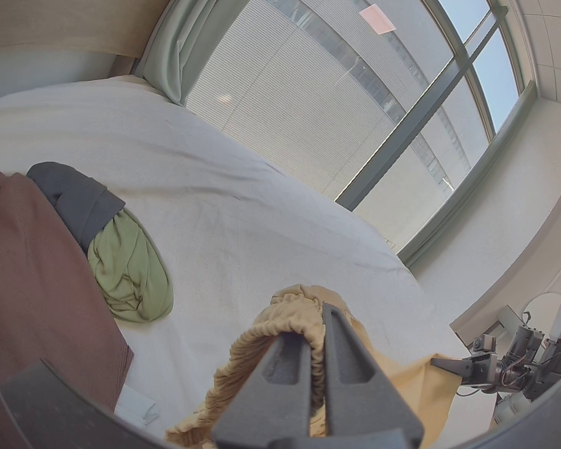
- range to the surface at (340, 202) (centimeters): 152
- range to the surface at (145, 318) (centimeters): 21
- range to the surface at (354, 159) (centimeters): 138
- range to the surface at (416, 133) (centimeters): 115
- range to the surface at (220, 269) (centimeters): 34
